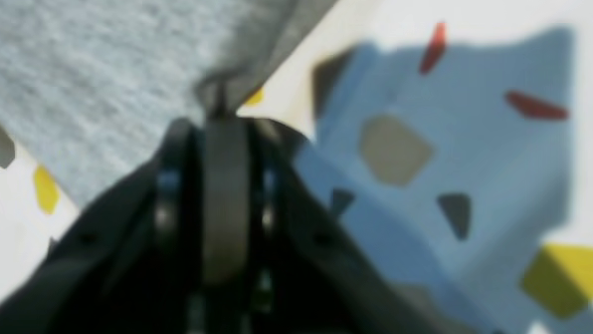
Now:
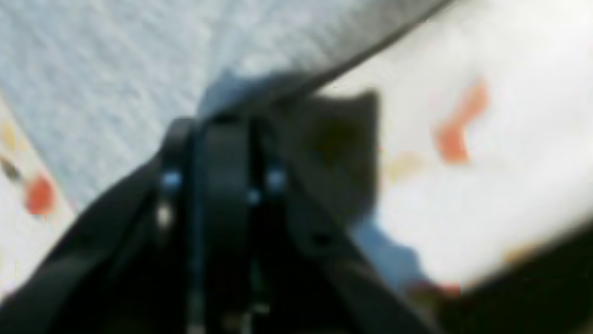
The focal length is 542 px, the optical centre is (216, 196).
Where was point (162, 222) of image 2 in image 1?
on the gripper
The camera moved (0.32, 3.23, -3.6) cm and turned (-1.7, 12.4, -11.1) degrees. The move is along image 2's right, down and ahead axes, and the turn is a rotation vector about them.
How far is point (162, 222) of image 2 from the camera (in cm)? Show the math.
In image 1: it moves with the camera, so can't triangulate
Depth by eye ≈ 8.9 cm
